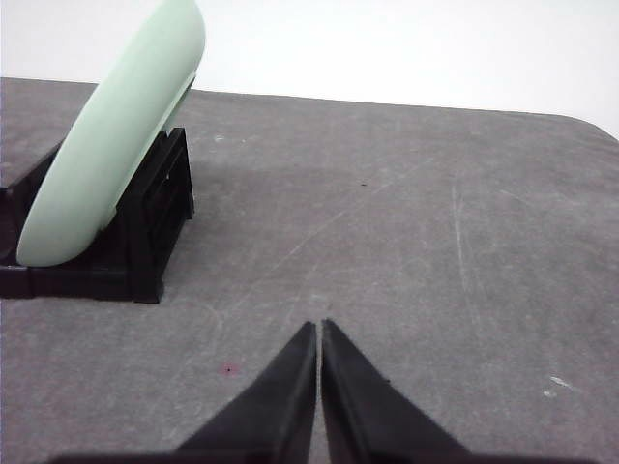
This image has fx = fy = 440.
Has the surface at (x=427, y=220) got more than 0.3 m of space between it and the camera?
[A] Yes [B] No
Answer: [A]
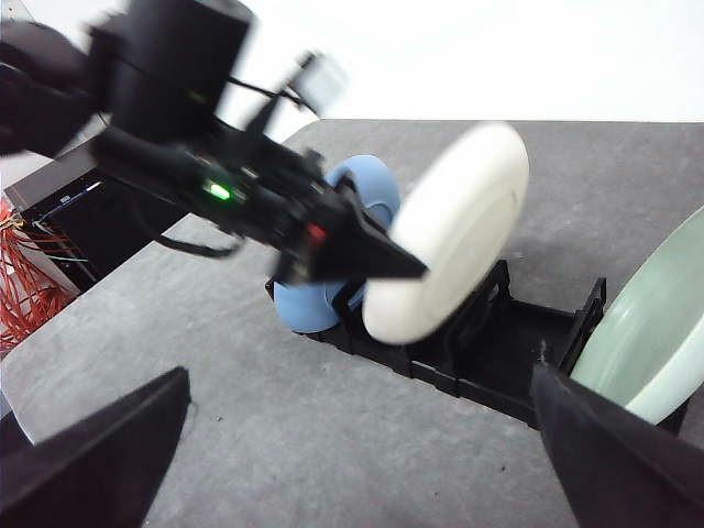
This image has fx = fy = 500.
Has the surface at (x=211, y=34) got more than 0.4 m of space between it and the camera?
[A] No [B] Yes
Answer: [A]
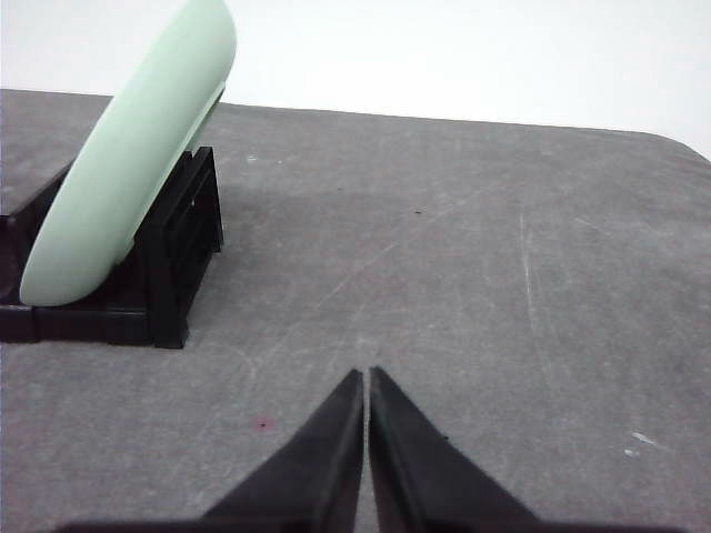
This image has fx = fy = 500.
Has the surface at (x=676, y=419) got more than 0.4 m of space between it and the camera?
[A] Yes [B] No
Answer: [B]
